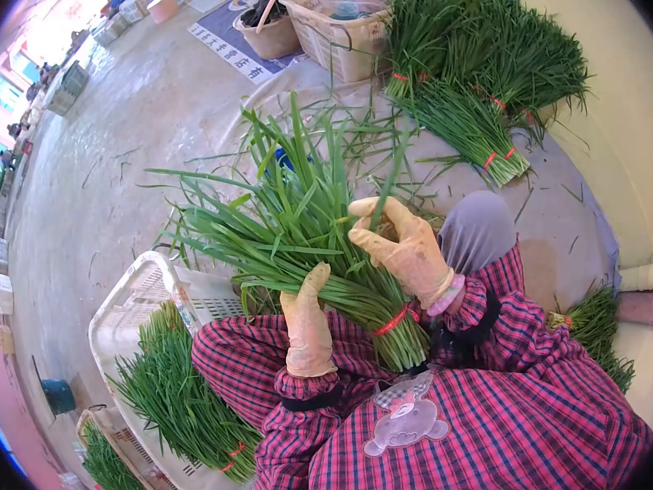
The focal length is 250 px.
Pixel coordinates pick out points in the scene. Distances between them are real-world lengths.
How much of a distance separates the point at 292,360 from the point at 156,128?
1342mm

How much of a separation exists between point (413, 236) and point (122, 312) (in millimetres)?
770

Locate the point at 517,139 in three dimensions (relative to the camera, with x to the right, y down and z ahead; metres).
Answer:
(0.788, -0.427, 0.743)

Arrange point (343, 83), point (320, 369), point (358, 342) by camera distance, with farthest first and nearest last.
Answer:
point (343, 83) → point (358, 342) → point (320, 369)

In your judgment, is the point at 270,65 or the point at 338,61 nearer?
the point at 338,61

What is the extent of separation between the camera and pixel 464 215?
1.074ft

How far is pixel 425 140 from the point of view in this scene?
0.773 metres

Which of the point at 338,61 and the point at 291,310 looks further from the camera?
the point at 338,61

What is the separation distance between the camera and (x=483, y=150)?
2.269 feet

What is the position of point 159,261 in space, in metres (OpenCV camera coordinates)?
(-0.349, 0.036, 0.442)

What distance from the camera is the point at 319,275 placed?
300 mm

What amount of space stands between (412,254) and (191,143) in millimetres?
1074

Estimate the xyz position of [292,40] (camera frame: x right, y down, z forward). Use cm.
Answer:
(-15.7, -94.5, 87.0)

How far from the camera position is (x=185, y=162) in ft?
3.027

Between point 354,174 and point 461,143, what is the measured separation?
0.406 m

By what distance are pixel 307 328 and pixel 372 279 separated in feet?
0.440

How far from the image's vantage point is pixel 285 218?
288mm

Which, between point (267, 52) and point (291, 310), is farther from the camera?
point (267, 52)

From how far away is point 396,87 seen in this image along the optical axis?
79.6cm

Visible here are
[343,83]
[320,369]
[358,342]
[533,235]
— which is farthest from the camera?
[343,83]

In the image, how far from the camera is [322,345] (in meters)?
0.287

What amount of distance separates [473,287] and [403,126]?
71.8cm

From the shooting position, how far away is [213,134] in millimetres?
917
